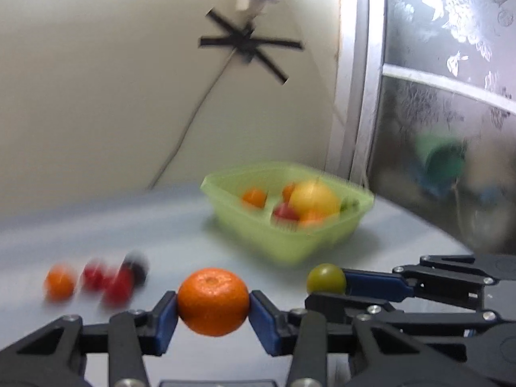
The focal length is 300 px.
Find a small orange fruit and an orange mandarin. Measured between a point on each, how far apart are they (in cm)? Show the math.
Small orange fruit: at (60, 282), depth ≈ 23.8 cm
Orange mandarin: at (213, 297), depth ≈ 13.6 cm
Gap across the image ≈ 13.8 cm
Depth gap = 23.8 - 13.6 = 10.2 cm
Straight-line distance = √(gap across the image² + depth gap²) = √(13.8² + 10.2²) = 17.2 cm
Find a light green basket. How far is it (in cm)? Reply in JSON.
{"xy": [290, 252], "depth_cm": 28.8}
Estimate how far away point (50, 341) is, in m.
0.078
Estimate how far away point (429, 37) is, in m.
0.380
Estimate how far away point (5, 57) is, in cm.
29.7
